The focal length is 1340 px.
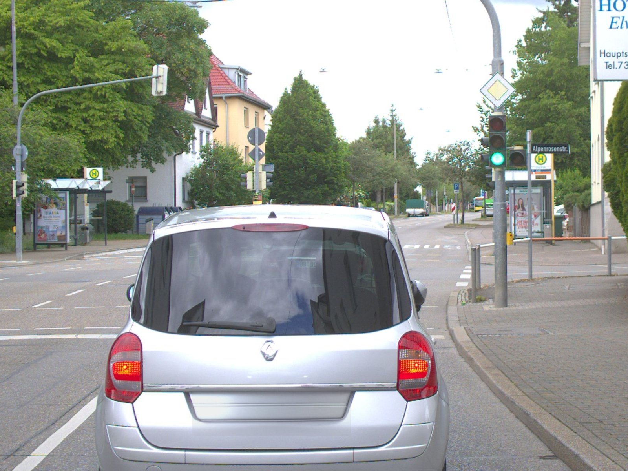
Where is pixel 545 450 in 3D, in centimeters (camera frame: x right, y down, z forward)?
(152, 140, 884)

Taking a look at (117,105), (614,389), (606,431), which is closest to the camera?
(606,431)

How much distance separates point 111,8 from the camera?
66.0 meters

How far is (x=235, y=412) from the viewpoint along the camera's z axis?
5855 mm

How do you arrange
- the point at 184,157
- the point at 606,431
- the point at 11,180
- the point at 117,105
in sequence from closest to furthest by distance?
the point at 606,431 → the point at 11,180 → the point at 117,105 → the point at 184,157

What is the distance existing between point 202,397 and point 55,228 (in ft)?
158

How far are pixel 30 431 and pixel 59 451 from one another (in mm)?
852

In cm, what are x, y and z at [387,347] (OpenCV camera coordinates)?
(33, 49, 590)

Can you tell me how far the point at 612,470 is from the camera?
7606 millimetres

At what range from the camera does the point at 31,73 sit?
61.4 metres

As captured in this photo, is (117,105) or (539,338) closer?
(539,338)

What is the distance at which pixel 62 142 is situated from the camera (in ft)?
166

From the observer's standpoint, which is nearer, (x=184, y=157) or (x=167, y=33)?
(x=167, y=33)

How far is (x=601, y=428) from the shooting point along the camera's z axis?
8999 mm

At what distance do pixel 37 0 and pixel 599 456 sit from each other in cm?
5882

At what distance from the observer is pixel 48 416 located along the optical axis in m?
10.2

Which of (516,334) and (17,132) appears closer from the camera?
(516,334)

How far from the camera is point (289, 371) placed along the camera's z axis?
5830mm

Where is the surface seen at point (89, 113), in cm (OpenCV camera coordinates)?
(-1026, -556, 6162)

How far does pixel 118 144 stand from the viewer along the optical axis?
2511 inches

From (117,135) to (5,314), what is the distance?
1583 inches

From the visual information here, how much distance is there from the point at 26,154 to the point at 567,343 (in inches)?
1454

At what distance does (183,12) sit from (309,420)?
209 feet
